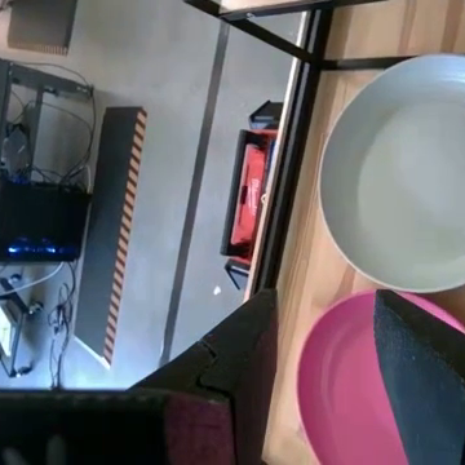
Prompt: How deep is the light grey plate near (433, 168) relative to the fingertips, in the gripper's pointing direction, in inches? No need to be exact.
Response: 10 in

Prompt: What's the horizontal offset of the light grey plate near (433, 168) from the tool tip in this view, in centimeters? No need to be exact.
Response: Right: 11 cm

